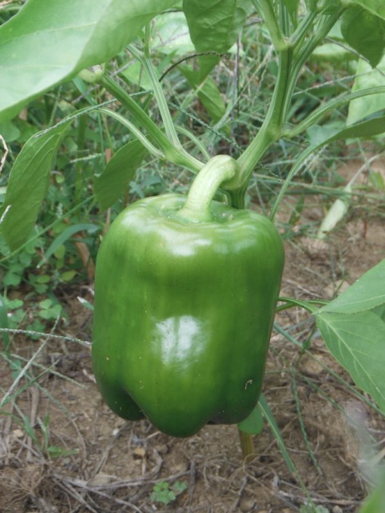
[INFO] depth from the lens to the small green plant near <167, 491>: 529 mm
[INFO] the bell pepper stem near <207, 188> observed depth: 431 mm
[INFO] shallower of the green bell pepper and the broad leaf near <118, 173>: the green bell pepper
